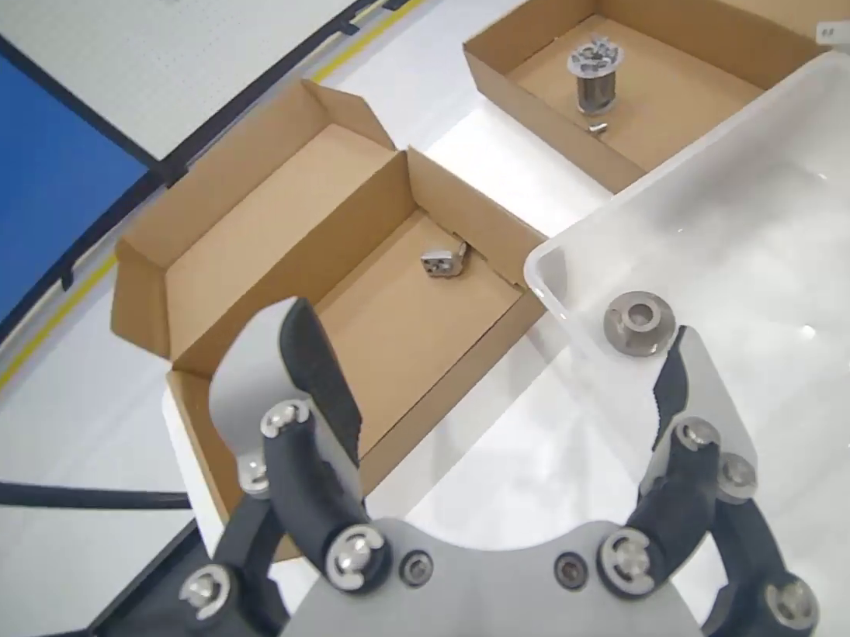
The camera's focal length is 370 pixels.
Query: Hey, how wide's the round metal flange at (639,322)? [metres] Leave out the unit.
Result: 0.054
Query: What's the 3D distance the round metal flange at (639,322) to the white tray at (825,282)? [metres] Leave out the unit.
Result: 0.148
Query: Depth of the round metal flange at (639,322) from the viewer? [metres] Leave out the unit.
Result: 0.294
